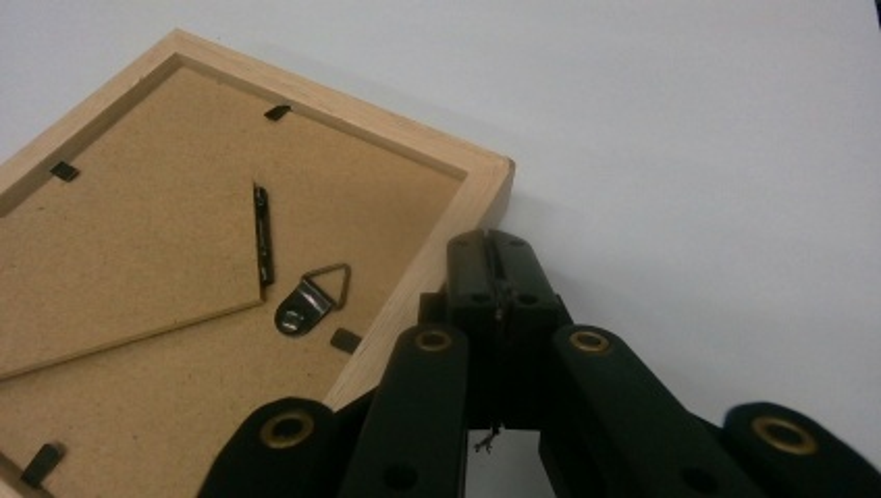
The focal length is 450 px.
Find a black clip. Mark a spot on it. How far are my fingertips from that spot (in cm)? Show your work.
Where the fingertips would meet: at (475, 275), depth ≈ 11.2 cm
Black clip: at (306, 306), depth ≈ 9.5 cm
Ahead = object depth - fingertip depth = 9.5 - 11.2 = -1.7 cm
Right of the fingertips ≈ -3.7 cm
Down from the fingertips ≈ 0.6 cm
Distance = √(ahead² + right² + down²) = √((-1.7)² + (-3.7)² + 0.6²) = 4.1 cm
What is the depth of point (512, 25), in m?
0.19
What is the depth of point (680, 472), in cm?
4.7
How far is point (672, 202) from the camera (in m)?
0.14
